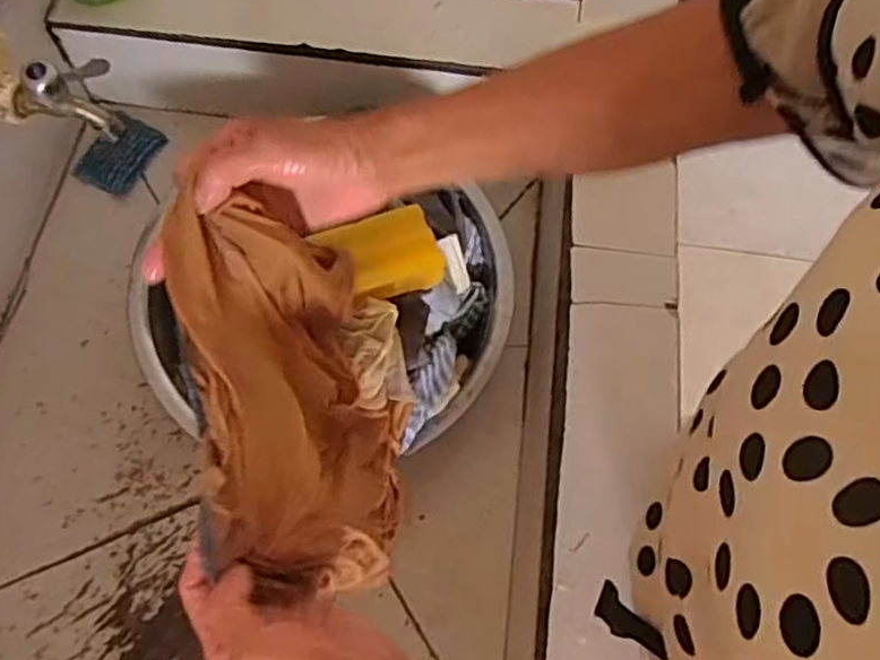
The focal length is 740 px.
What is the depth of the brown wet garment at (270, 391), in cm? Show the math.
Opposite edges: (259, 190), (314, 593)
Physical size ≈ 26.1 cm
Apparent size = sqrt((314 - 259)^2 + (593 - 190)^2) = 407 px
Distance from the camera = focal length * physical size / apparent size = 740 * 26.1 / 407 = 47.5 cm
